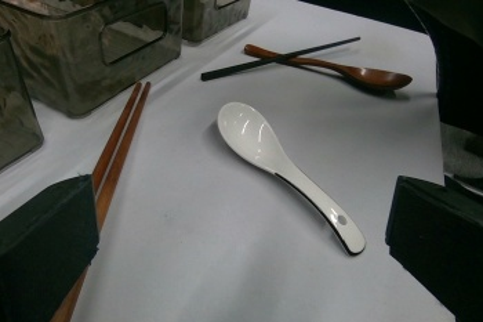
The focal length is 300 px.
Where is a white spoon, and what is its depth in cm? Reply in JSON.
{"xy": [246, 131], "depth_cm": 22.3}
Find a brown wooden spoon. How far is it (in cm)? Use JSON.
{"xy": [374, 79], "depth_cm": 31.6}
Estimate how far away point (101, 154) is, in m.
0.204
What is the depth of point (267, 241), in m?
0.178
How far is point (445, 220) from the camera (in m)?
0.066
